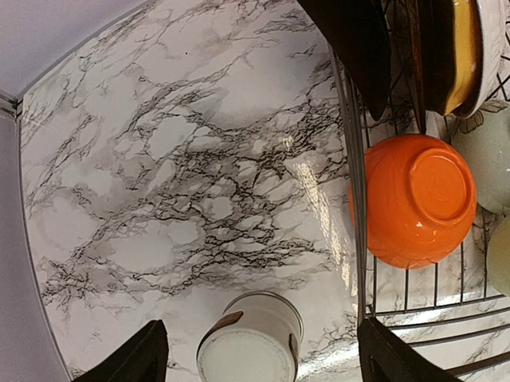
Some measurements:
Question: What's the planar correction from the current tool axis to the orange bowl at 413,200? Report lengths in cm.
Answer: Right: 10.0 centimeters, up: 2.1 centimeters.

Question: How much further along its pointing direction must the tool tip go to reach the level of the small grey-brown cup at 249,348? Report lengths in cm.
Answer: 3.5 centimeters.

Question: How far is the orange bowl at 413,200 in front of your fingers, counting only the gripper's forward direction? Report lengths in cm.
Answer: 8.0 centimeters.

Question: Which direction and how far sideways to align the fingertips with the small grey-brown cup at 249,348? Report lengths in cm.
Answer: Left: 0.8 centimeters.

